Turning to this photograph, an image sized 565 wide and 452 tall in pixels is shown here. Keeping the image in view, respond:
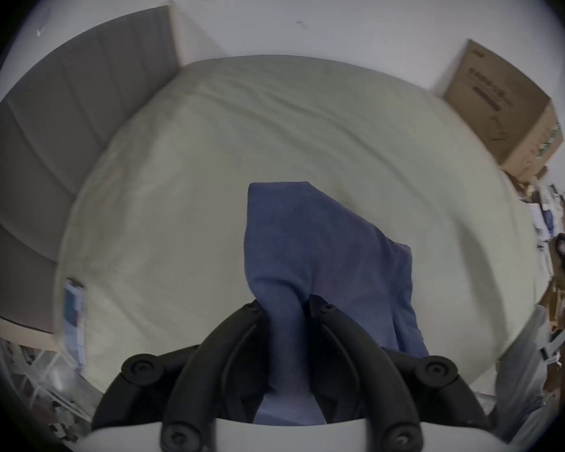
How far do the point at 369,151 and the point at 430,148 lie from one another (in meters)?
0.220

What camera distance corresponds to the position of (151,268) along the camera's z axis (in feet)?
0.699

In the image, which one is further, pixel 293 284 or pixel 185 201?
pixel 185 201

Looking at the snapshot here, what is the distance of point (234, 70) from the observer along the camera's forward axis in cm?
50.5

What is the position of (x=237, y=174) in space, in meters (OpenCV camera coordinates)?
(-0.072, -0.080, 0.280)

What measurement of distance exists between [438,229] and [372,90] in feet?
1.748

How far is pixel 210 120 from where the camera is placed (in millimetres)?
348

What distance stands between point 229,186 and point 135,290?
8.22 inches

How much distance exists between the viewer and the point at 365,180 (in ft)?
0.931

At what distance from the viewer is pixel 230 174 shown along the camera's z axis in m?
0.280

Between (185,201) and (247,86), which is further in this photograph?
(247,86)

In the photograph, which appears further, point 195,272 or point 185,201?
point 185,201

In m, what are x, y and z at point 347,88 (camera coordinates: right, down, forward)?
(0.203, -0.439, 0.459)

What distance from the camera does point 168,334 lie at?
178 millimetres

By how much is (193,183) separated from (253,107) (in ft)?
0.794

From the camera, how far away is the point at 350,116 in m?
0.372

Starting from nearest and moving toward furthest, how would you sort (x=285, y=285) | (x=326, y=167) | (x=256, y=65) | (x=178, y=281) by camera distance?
(x=285, y=285) < (x=178, y=281) < (x=326, y=167) < (x=256, y=65)

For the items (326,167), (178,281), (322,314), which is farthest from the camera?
(326,167)

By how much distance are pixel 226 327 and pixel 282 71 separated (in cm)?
72.4

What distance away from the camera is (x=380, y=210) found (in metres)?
0.258

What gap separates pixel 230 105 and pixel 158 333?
0.474m

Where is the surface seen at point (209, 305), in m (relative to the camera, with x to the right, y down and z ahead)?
(-0.087, 0.095, 0.198)

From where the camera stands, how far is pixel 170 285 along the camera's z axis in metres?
0.206
